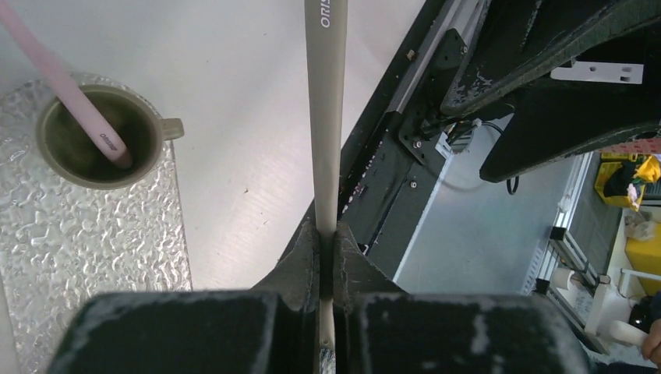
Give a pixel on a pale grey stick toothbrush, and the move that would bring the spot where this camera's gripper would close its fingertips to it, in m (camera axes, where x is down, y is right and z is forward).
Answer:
(326, 117), offset (-0.043, -0.001, -0.029)

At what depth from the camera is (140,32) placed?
0.266 metres

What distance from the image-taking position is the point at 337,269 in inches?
3.69

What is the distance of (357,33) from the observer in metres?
0.389

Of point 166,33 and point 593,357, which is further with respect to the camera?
point 593,357

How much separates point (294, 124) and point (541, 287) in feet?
2.060

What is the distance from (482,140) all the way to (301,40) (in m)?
0.347

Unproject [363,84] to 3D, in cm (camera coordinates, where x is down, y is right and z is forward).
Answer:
(-12.4, 3.7, 39.9)

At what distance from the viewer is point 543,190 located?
683 millimetres

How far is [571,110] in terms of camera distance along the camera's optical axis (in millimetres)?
187

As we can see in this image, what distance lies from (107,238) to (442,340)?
0.295 m

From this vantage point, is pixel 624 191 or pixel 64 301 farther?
pixel 624 191

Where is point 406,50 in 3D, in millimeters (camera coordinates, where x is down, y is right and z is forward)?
(-181, 97, 438)

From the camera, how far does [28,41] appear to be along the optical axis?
166 millimetres

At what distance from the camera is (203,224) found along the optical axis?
0.302 metres

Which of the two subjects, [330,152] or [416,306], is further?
[330,152]

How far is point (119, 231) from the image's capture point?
264 millimetres

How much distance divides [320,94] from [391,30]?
1.161 feet
